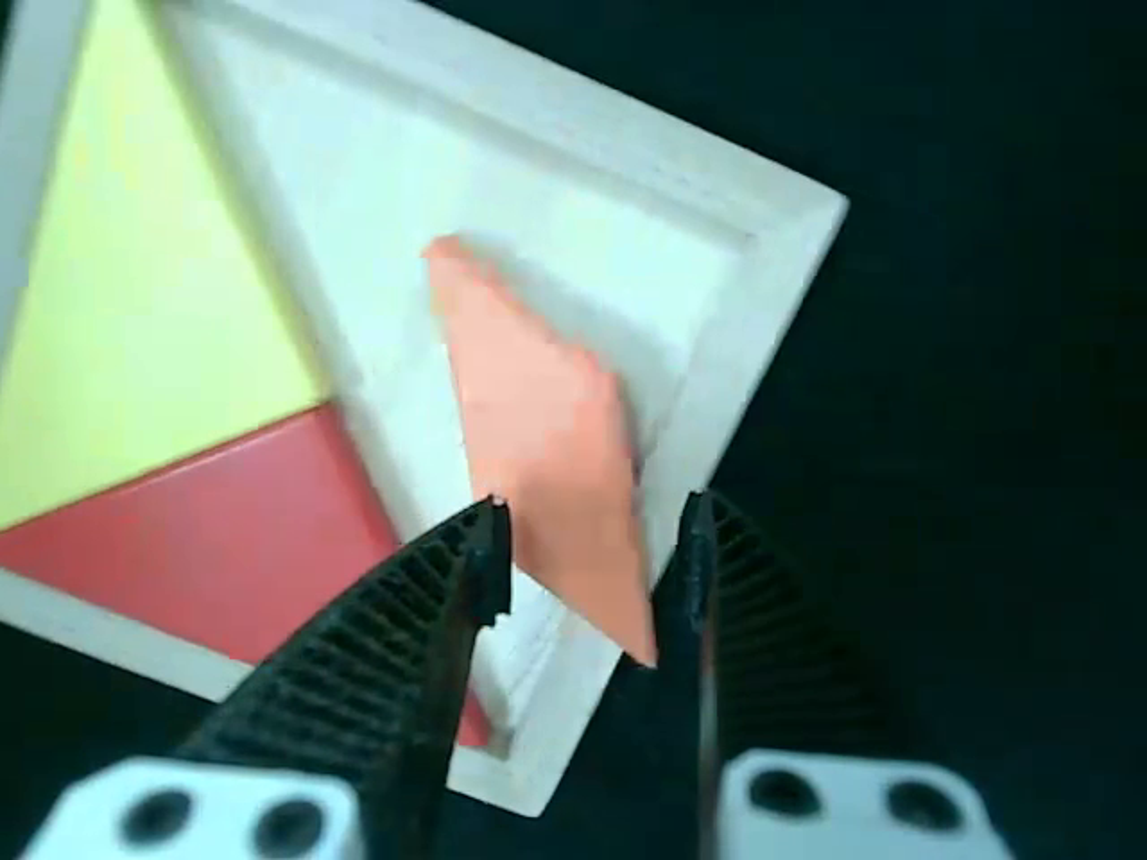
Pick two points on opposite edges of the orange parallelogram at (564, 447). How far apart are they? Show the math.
Real span ~ 2.9 cm
Edge pixels: (469, 468), (634, 432)
Span in pixels = sqrt((634 - 469)**2 + (468 - 432)**2) = 169 px
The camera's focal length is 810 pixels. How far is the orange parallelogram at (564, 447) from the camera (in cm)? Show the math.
Depth = focal length * real span / span in pixels = 810 * 2.9 / 169 = 13.9 cm
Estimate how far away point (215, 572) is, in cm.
14.6
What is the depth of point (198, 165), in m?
0.128
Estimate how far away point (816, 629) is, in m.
0.098
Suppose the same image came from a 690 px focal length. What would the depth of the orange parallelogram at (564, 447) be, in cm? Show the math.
Depth = focal length * real span / span in pixels = 690 * 2.9 / 169 = 11.8 cm
